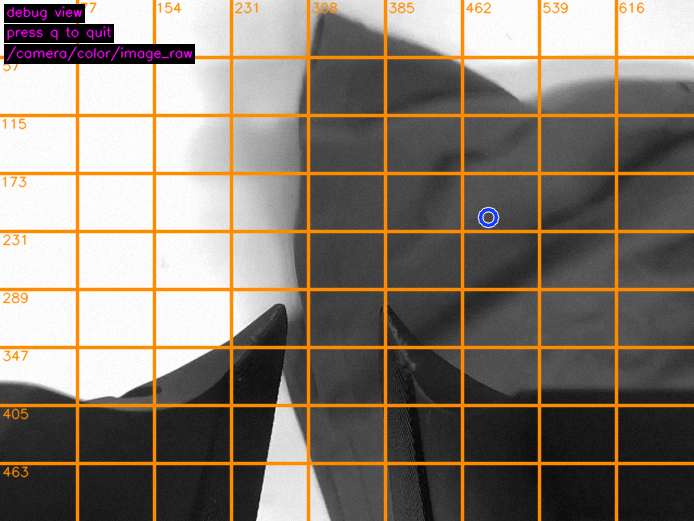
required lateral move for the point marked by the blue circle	right
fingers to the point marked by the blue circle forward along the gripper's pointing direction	9 cm
